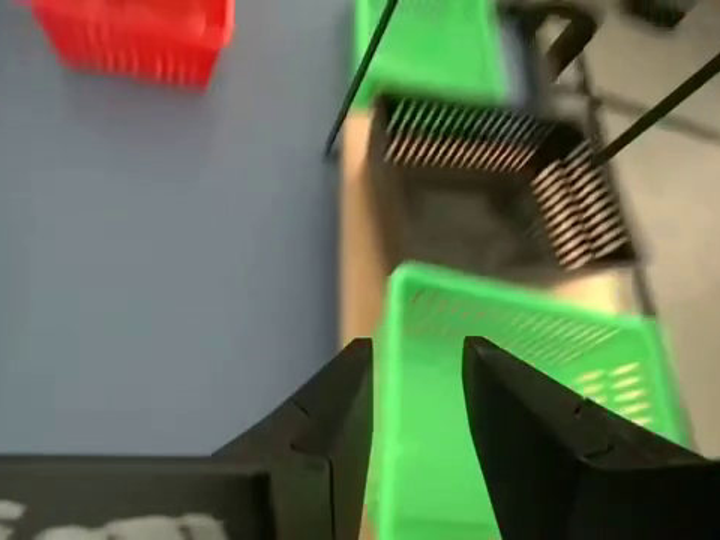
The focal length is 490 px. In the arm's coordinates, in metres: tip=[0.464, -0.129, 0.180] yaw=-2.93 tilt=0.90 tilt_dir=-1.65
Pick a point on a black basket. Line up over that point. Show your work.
Black basket: pixel (498, 203)
Where the gripper would land: (271, 462)
Offset right in the picture ≈ 0.134 m
Offset up in the picture ≈ 0.173 m
Picture right, in the arm's axes = (cos(yaw), sin(yaw)) = (cos(-2.93), sin(-2.93)) = (-0.978, -0.210)
Picture up, in the arm's axes = (-sin(yaw), cos(yaw)) = (0.210, -0.978)
Move = offset right * picture right + offset up * picture up = 0.134 * (-0.978, -0.210) + 0.173 * (0.210, -0.978) = (-0.095, -0.197) m
Goal = tip + move = (0.464, -0.129) + (-0.095, -0.197) = (0.369, -0.326) m
Distance to move = sqrt((-0.095)^2 + (-0.197)^2) = 0.219 m
Lined up to begin with (within 0.02 m)? 0.219 >= 0.02, so no
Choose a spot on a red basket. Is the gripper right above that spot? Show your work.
Red basket: pixel (149, 39)
Where the gripper would land: (271, 462)
Offset right in the picture ≈ -0.107 m
Offset up in the picture ≈ 0.230 m
Picture right, in the arm's axes = (cos(yaw), sin(yaw)) = (cos(-2.93), sin(-2.93)) = (-0.978, -0.210)
Picture up, in the arm's axes = (-sin(yaw), cos(yaw)) = (0.210, -0.978)
Move = offset right * picture right + offset up * picture up = -0.107 * (-0.978, -0.210) + 0.230 * (0.210, -0.978) = (0.153, -0.202) m
Goal = tip + move = (0.464, -0.129) + (0.153, -0.202) = (0.617, -0.331) m
Distance to move = sqrt(0.153^2 + (-0.202)^2) = 0.253 m
Lined up (within 0.02 m)? 0.253 >= 0.02, so no
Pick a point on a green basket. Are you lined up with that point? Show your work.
Green basket: pixel (596, 350)
Where the gripper would land: (271, 462)
Offset right in the picture ≈ 0.161 m
Offset up in the picture ≈ 0.056 m
Picture right, in the arm's axes = (cos(yaw), sin(yaw)) = (cos(-2.93), sin(-2.93)) = (-0.978, -0.210)
Picture up, in the arm's axes = (-sin(yaw), cos(yaw)) = (0.210, -0.978)
Move = offset right * picture right + offset up * picture up = 0.161 * (-0.978, -0.210) + 0.056 * (0.210, -0.978) = (-0.146, -0.089) m
Goal = tip + move = (0.464, -0.129) + (-0.146, -0.089) = (0.318, -0.218) m
Distance to move = sqrt((-0.146)^2 + (-0.089)^2) = 0.171 m
Lined up (within 0.02 m)? 0.171 >= 0.02, so no
